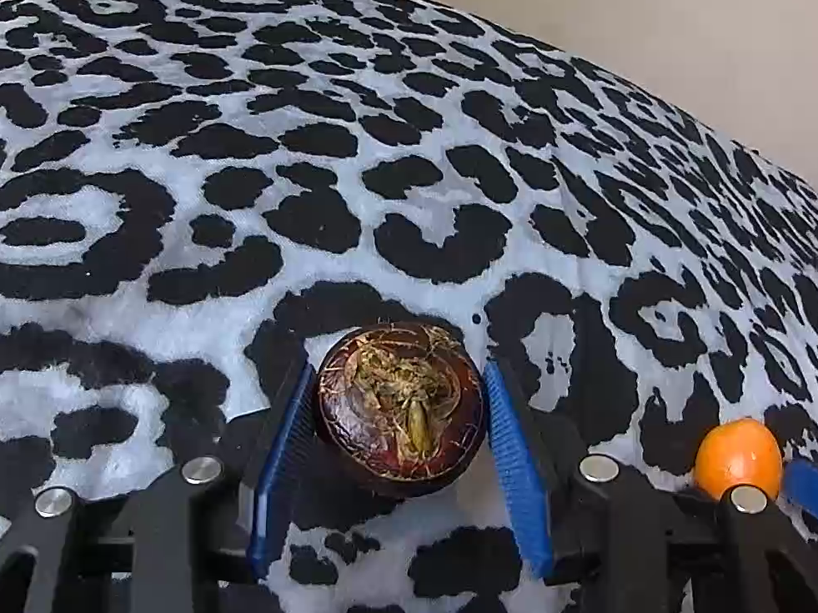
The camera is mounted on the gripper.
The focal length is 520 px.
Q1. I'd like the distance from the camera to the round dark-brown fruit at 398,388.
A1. 4.2 in

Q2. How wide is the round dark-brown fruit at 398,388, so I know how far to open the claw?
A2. 1.5 in

